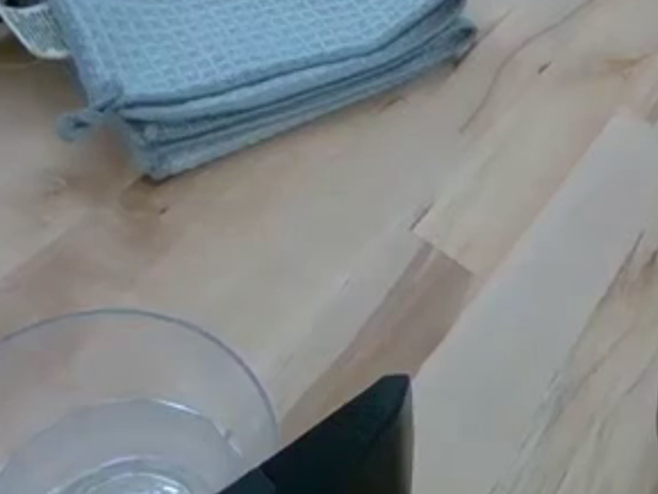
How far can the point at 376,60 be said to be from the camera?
337 mm

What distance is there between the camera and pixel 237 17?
0.335m

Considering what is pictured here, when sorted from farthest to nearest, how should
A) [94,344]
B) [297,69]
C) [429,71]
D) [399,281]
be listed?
[429,71], [297,69], [399,281], [94,344]

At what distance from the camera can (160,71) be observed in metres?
0.308

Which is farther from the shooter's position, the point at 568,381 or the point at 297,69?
the point at 297,69

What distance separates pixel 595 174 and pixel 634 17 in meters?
0.140

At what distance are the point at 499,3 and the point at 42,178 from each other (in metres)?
0.253

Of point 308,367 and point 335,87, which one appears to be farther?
point 335,87

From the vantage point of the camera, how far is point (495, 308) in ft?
0.965

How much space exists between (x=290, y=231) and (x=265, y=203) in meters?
0.016

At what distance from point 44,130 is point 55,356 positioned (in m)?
0.098

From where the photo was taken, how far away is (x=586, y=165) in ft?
1.143

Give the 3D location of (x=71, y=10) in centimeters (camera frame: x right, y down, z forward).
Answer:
(-9.5, -9.0, 30.5)

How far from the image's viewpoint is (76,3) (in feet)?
1.012

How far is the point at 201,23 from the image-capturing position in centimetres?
32.8

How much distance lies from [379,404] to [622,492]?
0.675ft

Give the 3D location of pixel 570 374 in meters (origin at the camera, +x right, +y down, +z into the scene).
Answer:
(0.096, 0.051, 0.282)

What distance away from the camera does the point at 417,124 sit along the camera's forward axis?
34.5 centimetres

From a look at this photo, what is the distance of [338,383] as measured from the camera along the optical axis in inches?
10.52

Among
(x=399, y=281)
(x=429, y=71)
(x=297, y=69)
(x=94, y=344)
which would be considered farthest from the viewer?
(x=429, y=71)

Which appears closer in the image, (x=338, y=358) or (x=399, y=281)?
(x=338, y=358)

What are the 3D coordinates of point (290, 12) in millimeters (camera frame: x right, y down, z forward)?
(-15, -105, 343)

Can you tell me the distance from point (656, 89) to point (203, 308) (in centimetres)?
27.5
